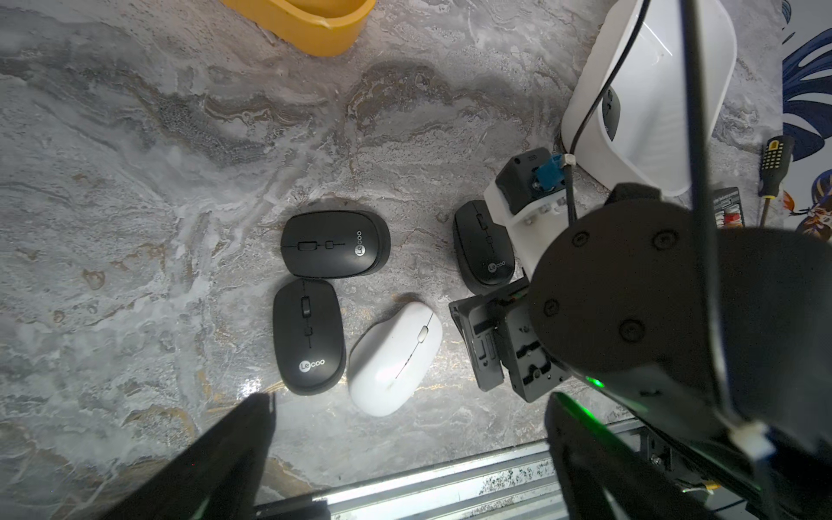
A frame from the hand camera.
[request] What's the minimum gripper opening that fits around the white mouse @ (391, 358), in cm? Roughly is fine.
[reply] 7 cm
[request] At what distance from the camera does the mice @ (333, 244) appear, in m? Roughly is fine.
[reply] 0.25 m
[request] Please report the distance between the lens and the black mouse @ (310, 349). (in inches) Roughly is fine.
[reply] 10 in
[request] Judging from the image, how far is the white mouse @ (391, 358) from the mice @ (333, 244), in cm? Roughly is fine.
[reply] 11 cm
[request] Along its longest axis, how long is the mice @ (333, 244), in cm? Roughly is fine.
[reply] 10 cm
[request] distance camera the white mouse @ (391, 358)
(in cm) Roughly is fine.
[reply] 27 cm
